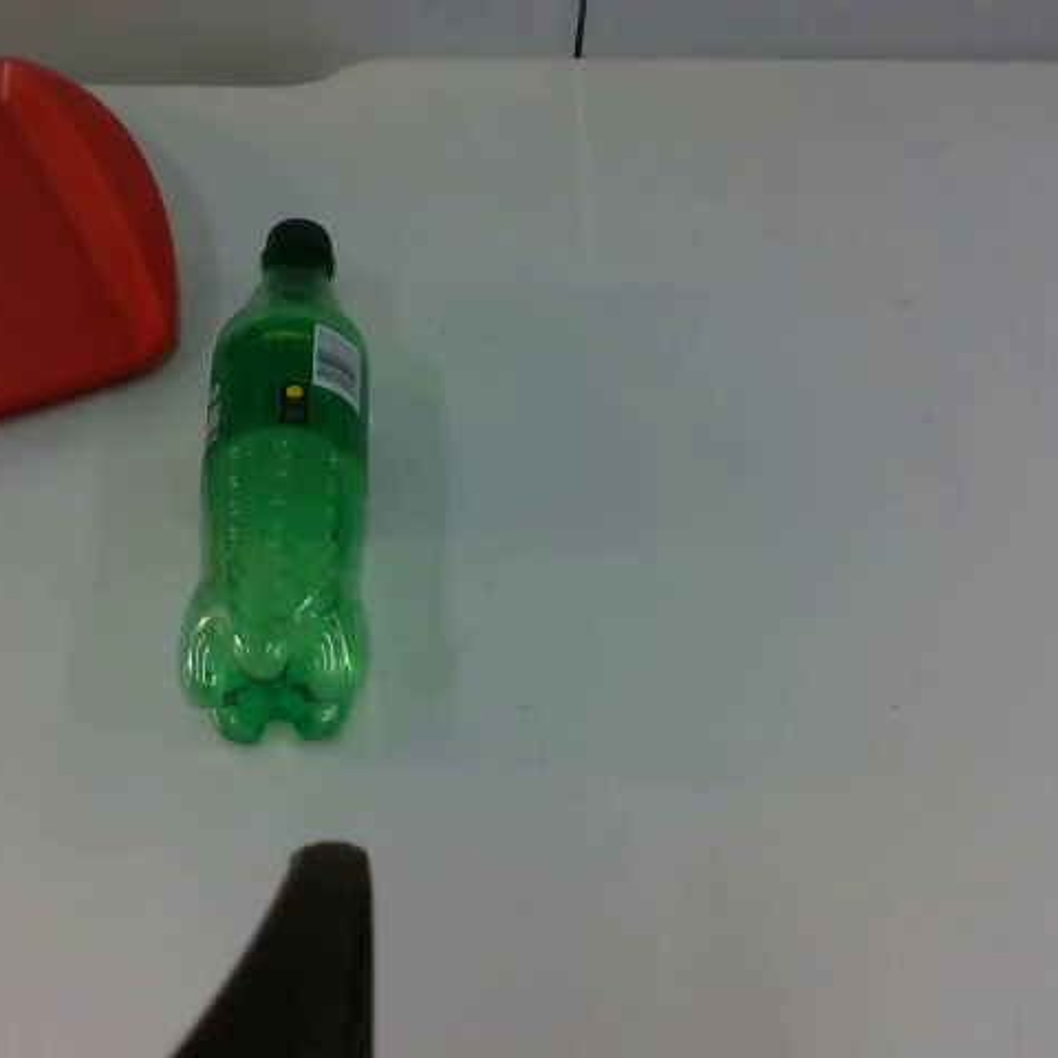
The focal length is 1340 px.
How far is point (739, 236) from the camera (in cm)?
62.9
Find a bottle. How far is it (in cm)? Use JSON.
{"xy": [274, 627], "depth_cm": 42.6}
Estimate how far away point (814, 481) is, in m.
0.53
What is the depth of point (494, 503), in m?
0.53
